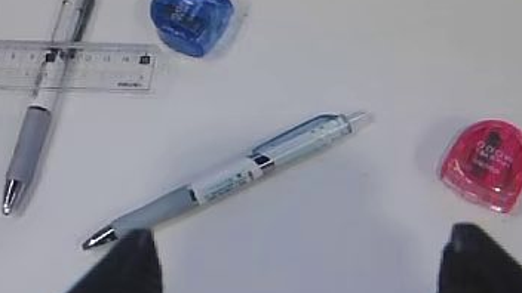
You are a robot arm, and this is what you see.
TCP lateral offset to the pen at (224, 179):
3 centimeters left
